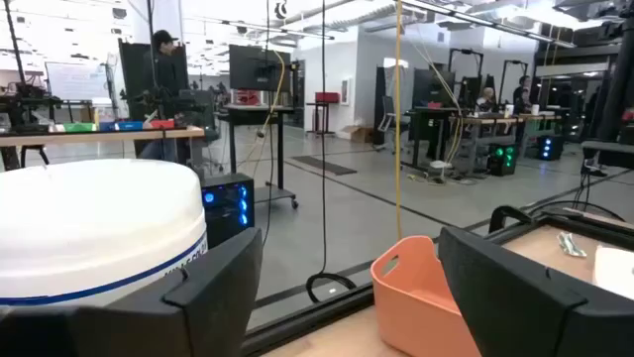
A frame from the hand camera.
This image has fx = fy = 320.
Operator: Seen from the camera, to align the gripper with the white-lidded canister located at (102, 217), should I move the white-lidded canister located at (102, 217) left or right?
Robot: right
Operator: To get the orange plastic tray located at (423, 328) more centred, should the arm rotate the camera a bit right?
Robot: yes
Operator: If the image were cropped to keep only x >= width / 2, would the part of the orange plastic tray located at (423, 328) be cut out?
Robot: no
